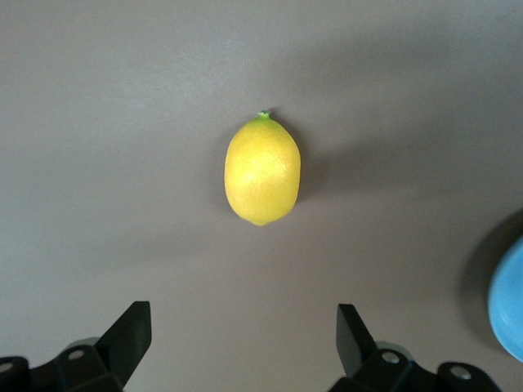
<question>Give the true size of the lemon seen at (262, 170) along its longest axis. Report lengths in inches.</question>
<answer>Best guess, 3.6 inches.</answer>
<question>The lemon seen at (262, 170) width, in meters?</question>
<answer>0.060 meters</answer>
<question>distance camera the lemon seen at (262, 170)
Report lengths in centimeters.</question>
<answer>It's roughly 23.4 centimeters from the lens.</answer>
